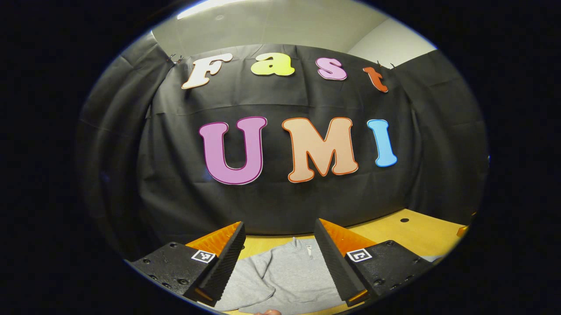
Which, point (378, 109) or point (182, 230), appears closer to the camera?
point (182, 230)

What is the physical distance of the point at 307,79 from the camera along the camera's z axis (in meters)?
0.622

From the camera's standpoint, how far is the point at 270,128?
57.1cm

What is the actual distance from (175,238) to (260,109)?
34.23 inches

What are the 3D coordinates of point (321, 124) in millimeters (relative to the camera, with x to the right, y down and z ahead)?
(183, -180, 592)

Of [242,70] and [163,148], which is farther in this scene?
[242,70]

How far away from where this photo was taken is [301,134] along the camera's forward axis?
0.572m

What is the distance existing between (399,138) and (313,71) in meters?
0.663

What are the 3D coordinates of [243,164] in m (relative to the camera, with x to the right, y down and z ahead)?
(-0.150, 0.023, 0.564)

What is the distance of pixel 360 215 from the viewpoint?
0.575 m

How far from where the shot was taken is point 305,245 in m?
0.459

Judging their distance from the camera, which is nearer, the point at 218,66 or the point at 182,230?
the point at 182,230

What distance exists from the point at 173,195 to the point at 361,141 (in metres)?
0.972

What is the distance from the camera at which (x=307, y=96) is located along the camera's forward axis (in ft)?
1.989

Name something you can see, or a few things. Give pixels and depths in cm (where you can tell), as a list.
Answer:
- black cloth wall (280, 197): 56.9 cm
- wooden table (407, 234)
- garment (285, 275)

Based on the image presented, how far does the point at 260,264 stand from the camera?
34.2cm

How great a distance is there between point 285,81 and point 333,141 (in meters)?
0.415

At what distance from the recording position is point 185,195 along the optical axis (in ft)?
1.779
